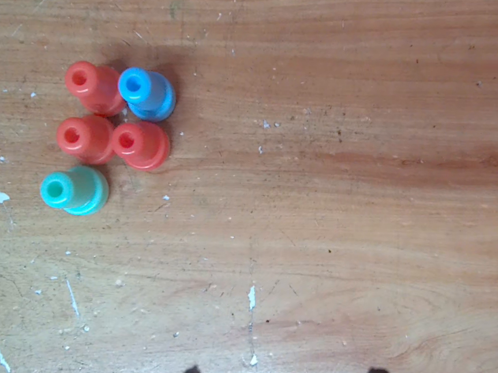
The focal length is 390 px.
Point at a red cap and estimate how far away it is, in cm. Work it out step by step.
Location: (92, 82)
Endpoints: (90, 111), (100, 66)
Size in the image = sqrt((100 - 90)^2 + (111 - 66)^2) = 46 px
Actual size: about 2.4 cm
Distance = focal length * actual size / size in the image = 390 * 2.4 / 46 = 20.3 cm
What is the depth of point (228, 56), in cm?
23.6
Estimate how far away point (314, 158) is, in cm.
23.4
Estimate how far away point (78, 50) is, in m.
0.235
